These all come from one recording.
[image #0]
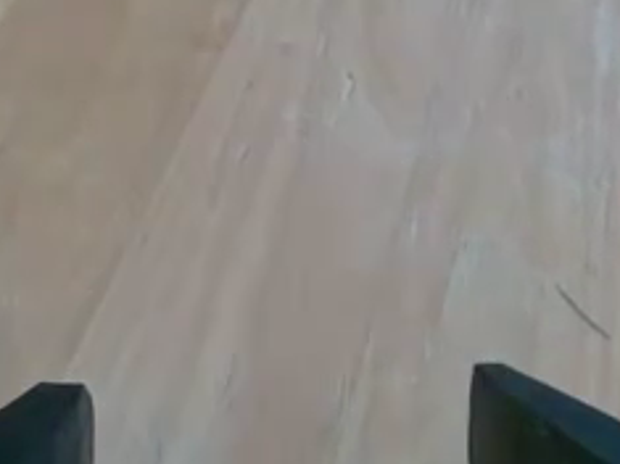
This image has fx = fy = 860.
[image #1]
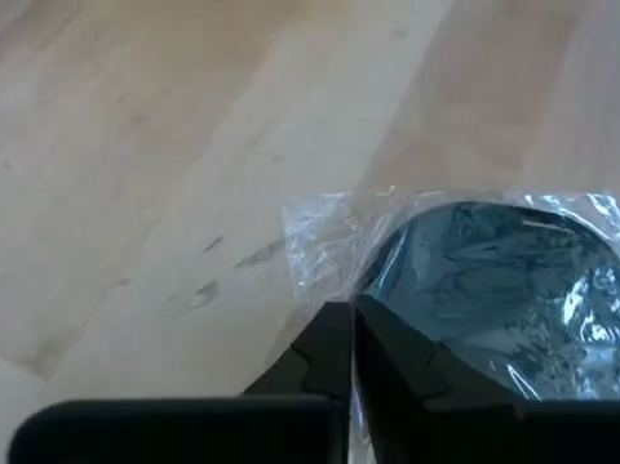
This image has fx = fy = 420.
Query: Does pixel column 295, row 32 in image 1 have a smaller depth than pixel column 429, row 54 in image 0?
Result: yes
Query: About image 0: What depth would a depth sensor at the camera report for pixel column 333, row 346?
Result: 15.5 centimetres
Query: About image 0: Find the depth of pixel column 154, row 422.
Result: 14.0 centimetres
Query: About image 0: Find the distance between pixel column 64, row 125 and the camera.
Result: 16.9 centimetres
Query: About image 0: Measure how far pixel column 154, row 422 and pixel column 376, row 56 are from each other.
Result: 10.2 centimetres
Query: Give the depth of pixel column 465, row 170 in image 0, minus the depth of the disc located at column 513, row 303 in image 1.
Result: 5.6 centimetres
